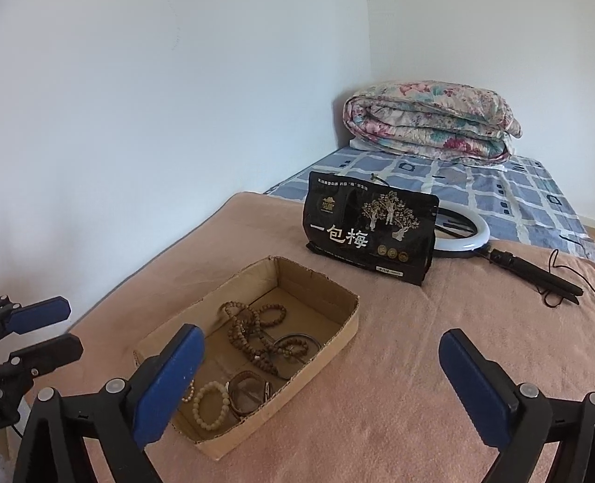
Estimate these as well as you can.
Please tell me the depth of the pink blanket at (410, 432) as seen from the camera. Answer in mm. 240 mm
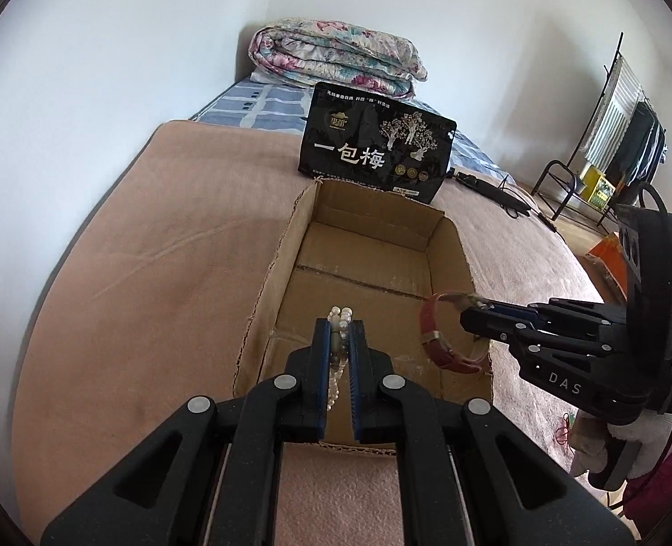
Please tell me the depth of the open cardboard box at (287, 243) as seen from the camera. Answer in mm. 237 mm
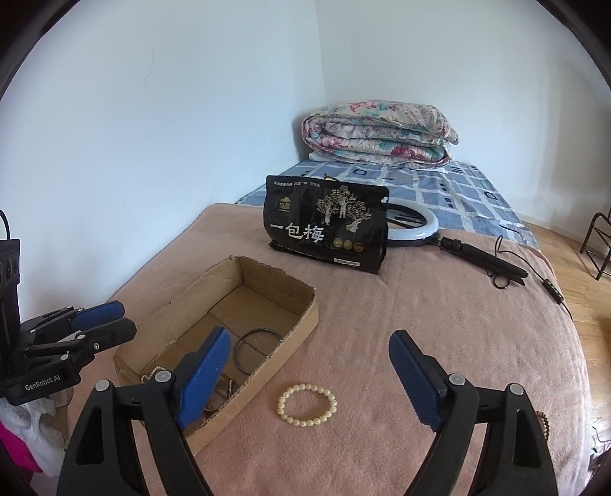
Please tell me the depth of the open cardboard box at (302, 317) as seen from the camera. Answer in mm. 258 mm
